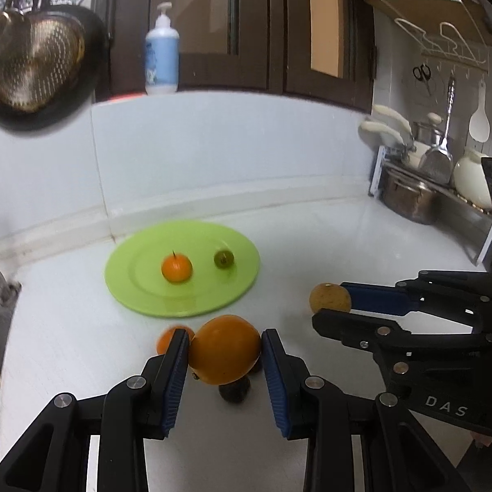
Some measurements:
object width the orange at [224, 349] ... 0.03 m
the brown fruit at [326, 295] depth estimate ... 0.15 m
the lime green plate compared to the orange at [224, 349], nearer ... the orange
